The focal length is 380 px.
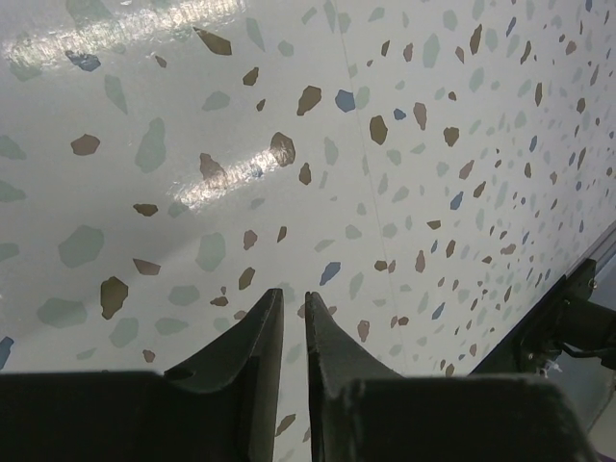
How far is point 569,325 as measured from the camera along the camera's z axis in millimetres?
474

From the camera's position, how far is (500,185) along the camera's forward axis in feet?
1.13

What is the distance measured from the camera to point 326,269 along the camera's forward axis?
0.804ft

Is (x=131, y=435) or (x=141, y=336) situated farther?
(x=141, y=336)

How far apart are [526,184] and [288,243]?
0.28 metres

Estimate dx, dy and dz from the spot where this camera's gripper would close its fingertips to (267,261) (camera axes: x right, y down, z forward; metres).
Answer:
(-0.019, -0.009, 0.068)

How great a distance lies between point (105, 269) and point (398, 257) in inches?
7.80

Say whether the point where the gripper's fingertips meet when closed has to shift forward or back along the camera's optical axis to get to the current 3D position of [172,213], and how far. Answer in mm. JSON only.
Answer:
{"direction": "forward", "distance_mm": 29}

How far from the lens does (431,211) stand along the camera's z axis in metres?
0.29

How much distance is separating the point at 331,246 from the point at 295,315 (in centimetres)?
5.0

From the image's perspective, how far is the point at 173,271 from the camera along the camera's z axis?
18.5 cm

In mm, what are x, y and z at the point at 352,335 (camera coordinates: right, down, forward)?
(29, 76, 280)

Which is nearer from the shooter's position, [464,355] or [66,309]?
[66,309]

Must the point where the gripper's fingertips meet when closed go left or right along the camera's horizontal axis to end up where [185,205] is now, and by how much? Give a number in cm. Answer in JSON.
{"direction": "left", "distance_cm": 5.4}

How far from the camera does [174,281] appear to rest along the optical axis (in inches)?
7.37

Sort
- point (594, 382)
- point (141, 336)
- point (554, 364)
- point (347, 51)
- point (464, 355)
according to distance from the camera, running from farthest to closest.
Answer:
point (594, 382) → point (554, 364) → point (464, 355) → point (347, 51) → point (141, 336)

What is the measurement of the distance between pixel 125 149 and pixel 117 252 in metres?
0.05

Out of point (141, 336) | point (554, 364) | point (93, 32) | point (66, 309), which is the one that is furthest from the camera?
point (554, 364)

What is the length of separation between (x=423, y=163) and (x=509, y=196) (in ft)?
0.46

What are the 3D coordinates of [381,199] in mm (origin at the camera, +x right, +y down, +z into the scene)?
(46, -24, 258)

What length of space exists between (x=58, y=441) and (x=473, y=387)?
0.04 metres

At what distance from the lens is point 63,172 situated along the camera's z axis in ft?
0.48

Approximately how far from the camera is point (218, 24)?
0.17 meters

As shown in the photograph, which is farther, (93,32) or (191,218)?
(191,218)

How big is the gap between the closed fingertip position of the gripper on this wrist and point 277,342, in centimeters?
3.0

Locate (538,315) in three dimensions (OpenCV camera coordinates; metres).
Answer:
(0.285, 0.103, 0.472)

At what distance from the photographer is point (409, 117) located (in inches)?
9.91
